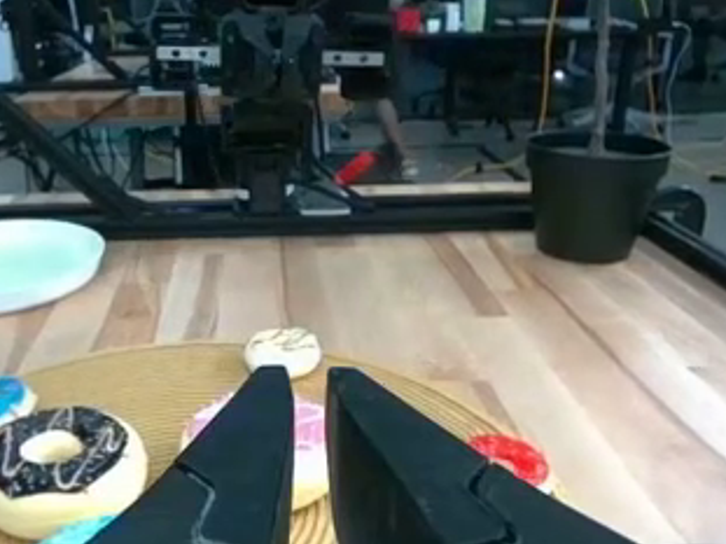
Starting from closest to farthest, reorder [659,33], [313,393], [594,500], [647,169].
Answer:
[594,500] < [313,393] < [647,169] < [659,33]

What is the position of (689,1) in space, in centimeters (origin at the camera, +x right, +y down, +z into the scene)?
(177.8, -149.6, 451.1)

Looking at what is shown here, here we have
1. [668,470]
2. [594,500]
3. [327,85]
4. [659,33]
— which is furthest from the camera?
[659,33]

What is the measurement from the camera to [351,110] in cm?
60.7

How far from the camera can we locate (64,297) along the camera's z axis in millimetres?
595

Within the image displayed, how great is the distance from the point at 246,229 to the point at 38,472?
1.479ft

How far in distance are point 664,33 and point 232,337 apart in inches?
174.08

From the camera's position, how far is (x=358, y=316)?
580mm

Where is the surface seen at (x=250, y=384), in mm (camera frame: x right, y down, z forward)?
(-15, 15, 100)

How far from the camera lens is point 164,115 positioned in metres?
1.65

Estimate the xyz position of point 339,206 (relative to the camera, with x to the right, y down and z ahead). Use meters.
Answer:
(-0.026, -0.066, 0.779)

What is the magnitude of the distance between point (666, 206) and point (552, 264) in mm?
159

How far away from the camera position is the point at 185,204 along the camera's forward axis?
765 millimetres

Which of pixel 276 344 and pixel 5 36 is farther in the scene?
pixel 5 36

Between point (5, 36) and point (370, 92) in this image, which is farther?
point (5, 36)

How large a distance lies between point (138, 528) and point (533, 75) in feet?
14.44

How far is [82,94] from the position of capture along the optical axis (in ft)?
5.43

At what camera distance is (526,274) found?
26.43 inches

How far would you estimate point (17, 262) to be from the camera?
0.64m

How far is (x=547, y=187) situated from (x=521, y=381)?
25.5cm

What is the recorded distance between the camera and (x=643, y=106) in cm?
474.0

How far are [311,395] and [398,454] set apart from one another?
1.266ft
